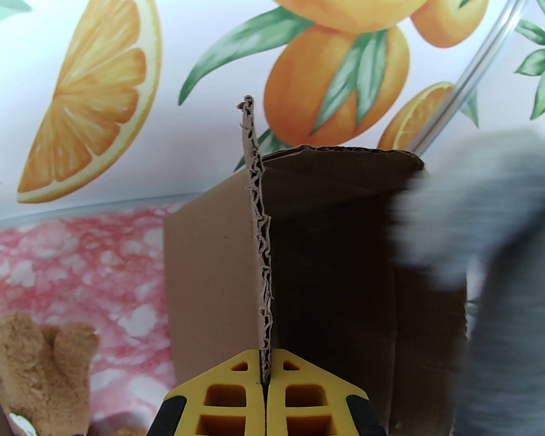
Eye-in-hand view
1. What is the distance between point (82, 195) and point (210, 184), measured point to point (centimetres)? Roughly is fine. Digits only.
22
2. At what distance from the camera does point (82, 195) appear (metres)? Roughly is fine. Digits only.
0.37
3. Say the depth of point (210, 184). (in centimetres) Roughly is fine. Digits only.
48
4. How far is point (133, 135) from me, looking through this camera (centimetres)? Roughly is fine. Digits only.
33
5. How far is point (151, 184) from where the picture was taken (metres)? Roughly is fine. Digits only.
0.42
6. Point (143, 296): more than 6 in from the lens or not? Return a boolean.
true
